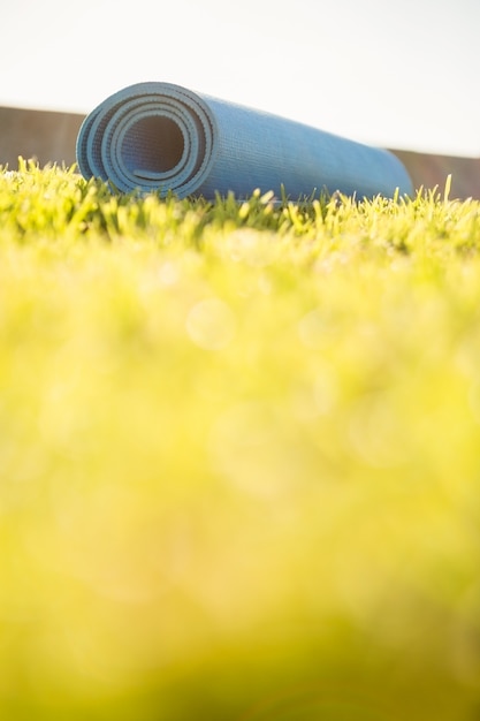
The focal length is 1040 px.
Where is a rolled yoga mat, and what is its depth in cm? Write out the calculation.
Pixel: (222, 149)
Edges: (80, 130), (406, 174)
Size in pixels = √((406 − 80)² + (174 − 130)²) = 329 px
Actual size ≈ 34.0 cm
Distance = focal length × actual size / size in pixels = 1040 × 34.0 / 329 = 107.5 cm
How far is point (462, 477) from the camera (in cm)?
50.6
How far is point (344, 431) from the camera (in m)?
0.518
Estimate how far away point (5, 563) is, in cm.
48.5
